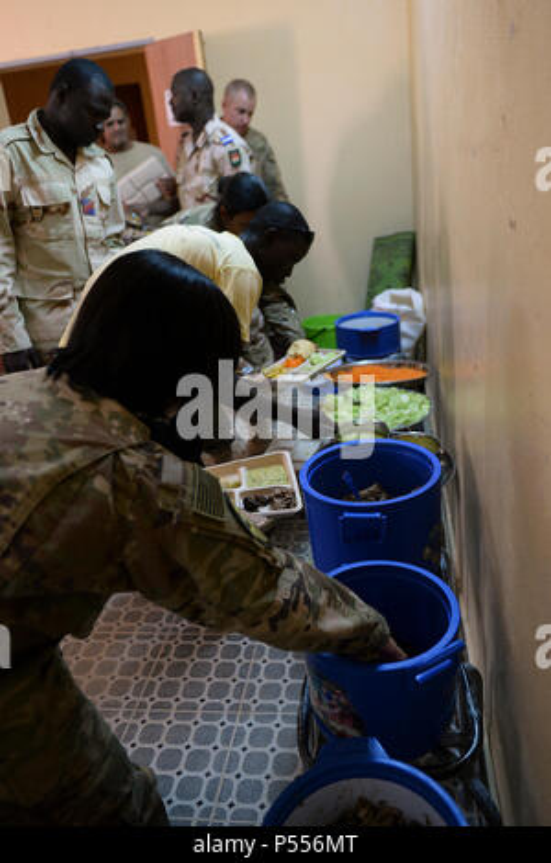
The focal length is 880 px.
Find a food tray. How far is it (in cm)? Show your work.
Position in the image: (252, 487)
Edge pixels: (206, 469), (300, 493)
Span in pixels = sqrt((300 - 206)^2 + (493 - 469)^2) = 97 px
Actual span: about 29.2 cm
Distance = focal length * actual span / span in pixels = 880 * 29.2 / 97 = 264.9 cm
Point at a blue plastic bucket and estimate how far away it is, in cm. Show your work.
Position in the image: (357, 783)
Edge pixels: (285, 790), (452, 799)
Span in pixels = sqrt((452 - 285)^2 + (799 - 790)^2) = 167 px
Actual span: about 28.0 cm
Distance = focal length * actual span / span in pixels = 880 * 28.0 / 167 = 147.5 cm
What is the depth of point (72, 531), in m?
1.415
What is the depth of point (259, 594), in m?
1.470
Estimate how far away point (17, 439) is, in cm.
145.4
